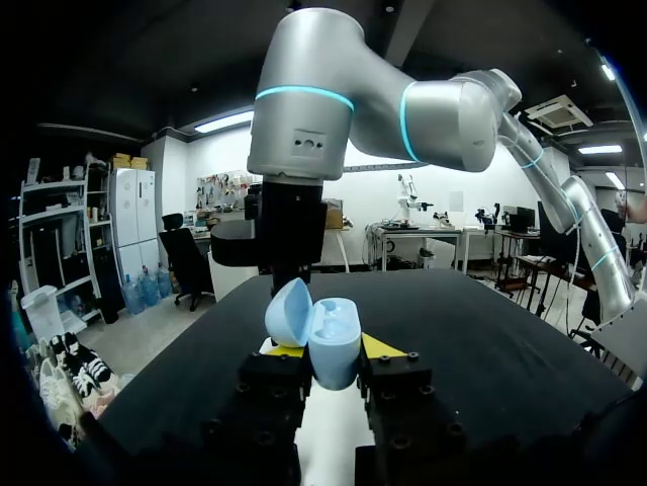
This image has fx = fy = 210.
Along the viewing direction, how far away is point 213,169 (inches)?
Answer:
115.5 inches
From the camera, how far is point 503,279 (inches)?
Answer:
82.7 inches
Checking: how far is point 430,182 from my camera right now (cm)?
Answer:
284.9 centimetres
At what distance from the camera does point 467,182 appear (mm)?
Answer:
2802 millimetres
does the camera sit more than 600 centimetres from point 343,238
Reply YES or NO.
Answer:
NO
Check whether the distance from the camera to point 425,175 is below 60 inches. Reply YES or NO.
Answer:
NO
